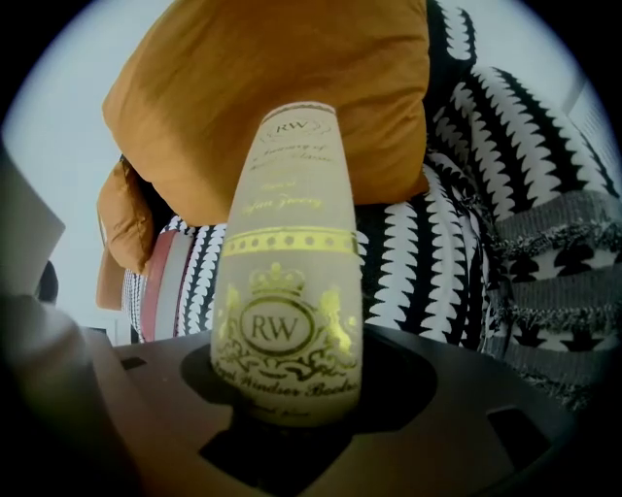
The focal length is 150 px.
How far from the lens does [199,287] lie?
238mm

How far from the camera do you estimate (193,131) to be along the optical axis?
10.8 cm

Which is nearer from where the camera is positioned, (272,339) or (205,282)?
(272,339)

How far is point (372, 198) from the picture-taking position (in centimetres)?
17.2

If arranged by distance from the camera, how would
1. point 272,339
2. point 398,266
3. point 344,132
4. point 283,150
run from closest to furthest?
1. point 272,339
2. point 283,150
3. point 344,132
4. point 398,266

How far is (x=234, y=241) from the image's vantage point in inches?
2.58

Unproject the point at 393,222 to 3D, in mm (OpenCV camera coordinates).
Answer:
(107, -34, 174)

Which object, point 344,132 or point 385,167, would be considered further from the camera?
point 385,167

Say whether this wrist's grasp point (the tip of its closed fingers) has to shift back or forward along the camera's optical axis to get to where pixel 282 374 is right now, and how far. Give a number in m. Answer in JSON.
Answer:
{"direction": "back", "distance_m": 0.060}

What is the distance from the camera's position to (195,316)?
0.716 ft

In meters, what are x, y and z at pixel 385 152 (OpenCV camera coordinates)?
(0.074, -0.096, 0.121)

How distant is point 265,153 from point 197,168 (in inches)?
5.90

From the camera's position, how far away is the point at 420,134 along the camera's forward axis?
0.110 meters

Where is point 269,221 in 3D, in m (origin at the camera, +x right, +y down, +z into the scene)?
(-0.018, -0.012, 0.062)

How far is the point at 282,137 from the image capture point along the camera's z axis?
74 mm

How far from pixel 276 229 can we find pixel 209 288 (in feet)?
0.821

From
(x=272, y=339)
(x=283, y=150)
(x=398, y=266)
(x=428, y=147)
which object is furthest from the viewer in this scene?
(x=428, y=147)

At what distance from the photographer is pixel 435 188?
172mm

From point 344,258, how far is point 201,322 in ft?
0.936

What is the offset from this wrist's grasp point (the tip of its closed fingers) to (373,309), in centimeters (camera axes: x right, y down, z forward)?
(7.7, 1.4, 4.2)

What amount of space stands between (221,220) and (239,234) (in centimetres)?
24.2

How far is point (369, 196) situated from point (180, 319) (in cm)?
41.3

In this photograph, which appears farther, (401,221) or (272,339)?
(401,221)

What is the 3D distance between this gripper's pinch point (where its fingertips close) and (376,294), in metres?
0.094

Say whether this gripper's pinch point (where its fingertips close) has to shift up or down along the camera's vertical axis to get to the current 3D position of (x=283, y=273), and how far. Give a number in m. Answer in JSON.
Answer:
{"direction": "up", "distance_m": 0.044}

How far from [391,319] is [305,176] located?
162mm

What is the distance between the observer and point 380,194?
0.541 feet
